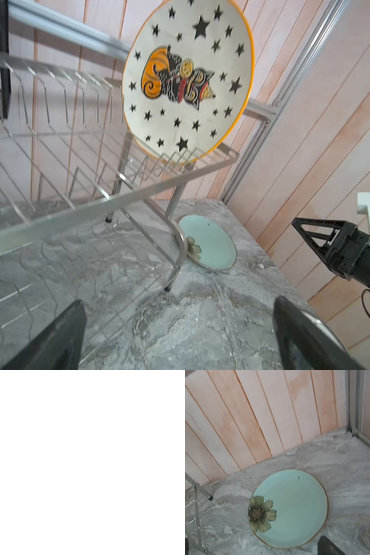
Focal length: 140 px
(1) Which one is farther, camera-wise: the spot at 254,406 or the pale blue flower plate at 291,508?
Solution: the spot at 254,406
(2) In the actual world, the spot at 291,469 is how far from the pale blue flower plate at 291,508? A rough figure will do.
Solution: 4 inches
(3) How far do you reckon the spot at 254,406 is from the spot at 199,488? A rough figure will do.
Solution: 12 inches
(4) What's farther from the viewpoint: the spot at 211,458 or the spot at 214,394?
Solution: the spot at 211,458
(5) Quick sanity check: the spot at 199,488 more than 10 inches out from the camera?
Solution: yes
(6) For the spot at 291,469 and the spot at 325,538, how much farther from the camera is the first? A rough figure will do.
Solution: 13 inches
